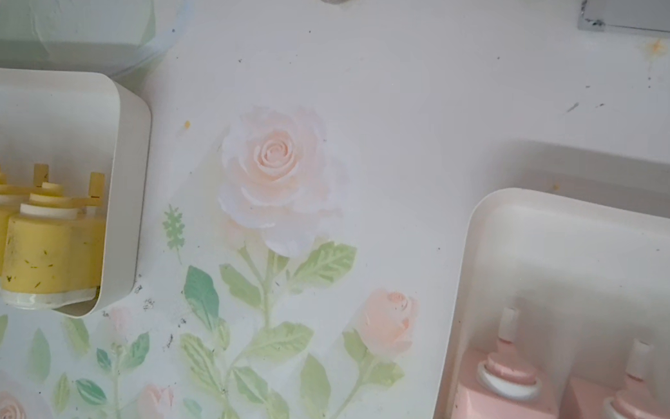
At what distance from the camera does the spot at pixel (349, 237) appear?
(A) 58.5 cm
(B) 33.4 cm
B
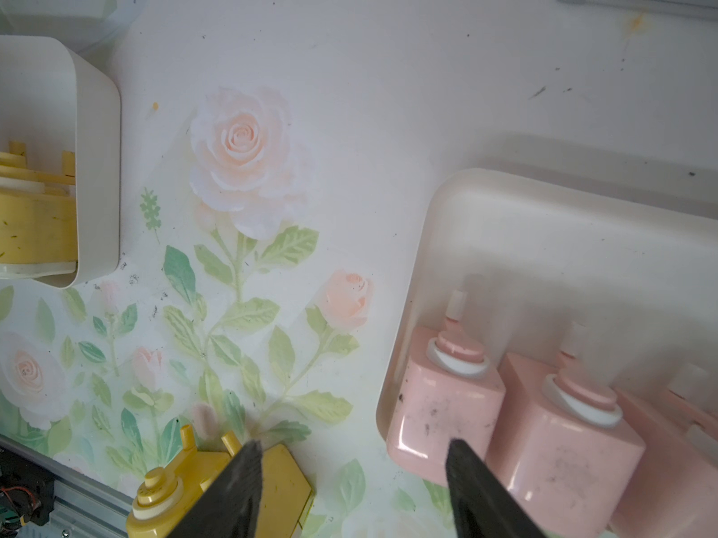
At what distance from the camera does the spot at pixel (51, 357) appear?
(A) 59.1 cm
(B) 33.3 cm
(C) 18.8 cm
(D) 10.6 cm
B
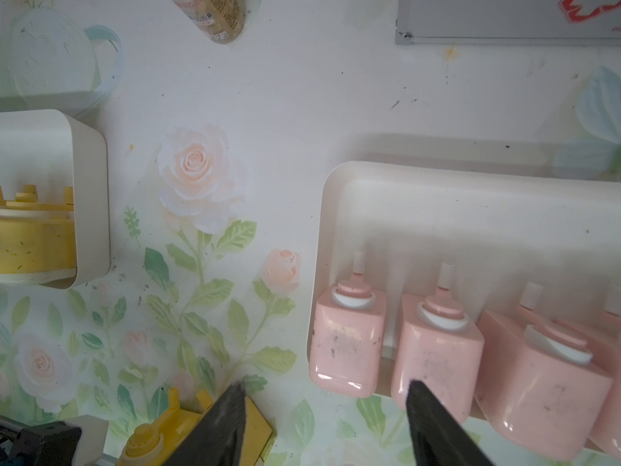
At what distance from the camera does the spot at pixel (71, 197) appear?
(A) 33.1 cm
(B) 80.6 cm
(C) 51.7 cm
A
